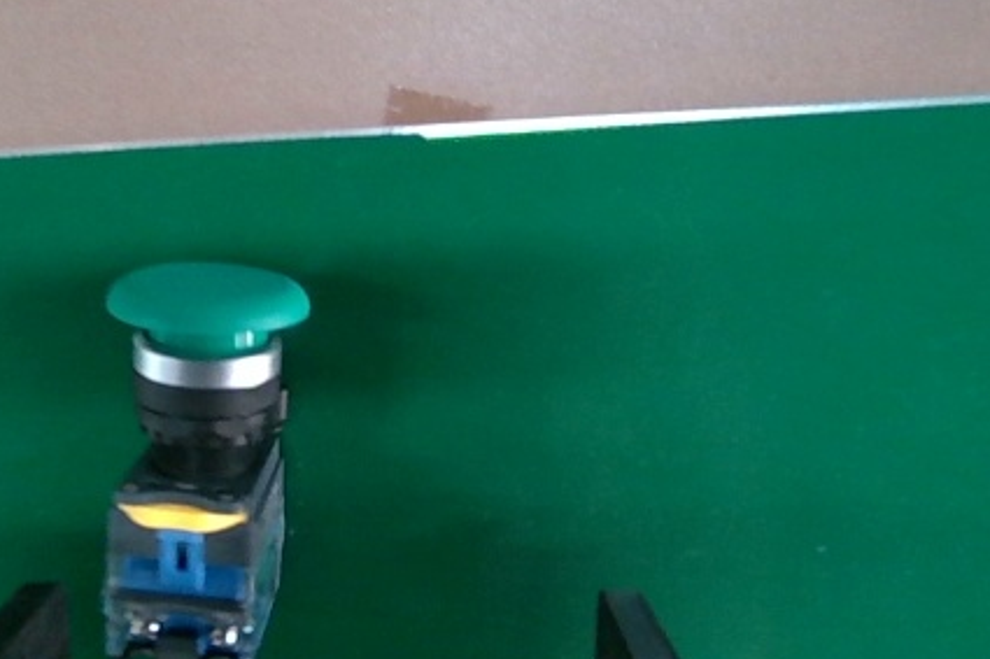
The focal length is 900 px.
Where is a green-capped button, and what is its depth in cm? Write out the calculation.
Pixel: (203, 310)
Edges: (110, 310), (308, 310)
Size in pixels = 308 - 110 = 198 px
Physical size: about 3.6 cm
Depth = focal length * physical size / size in pixels = 900 * 3.6 / 198 = 16.4 cm
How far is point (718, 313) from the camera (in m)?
0.189
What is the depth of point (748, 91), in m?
0.251
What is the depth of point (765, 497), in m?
0.195
